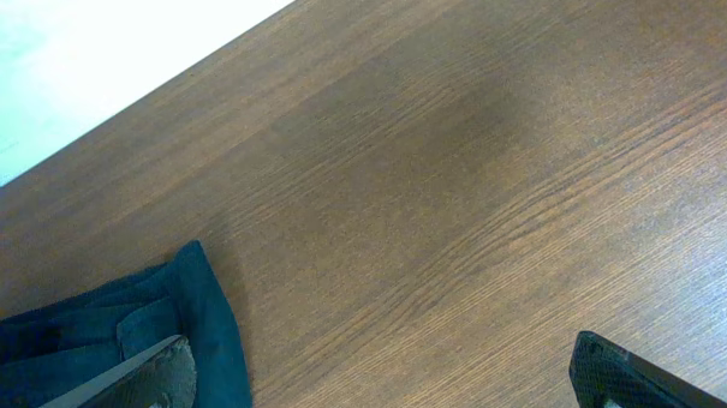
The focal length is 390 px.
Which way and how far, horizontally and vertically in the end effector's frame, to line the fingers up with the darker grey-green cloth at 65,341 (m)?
The in-plane displacement from the gripper axis to the darker grey-green cloth at 65,341 amounts to 0.306 meters to the left and 0.197 meters down.

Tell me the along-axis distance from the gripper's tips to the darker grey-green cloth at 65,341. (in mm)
Along where the gripper points, the separation between its tips and the darker grey-green cloth at 65,341 is 207 millimeters.

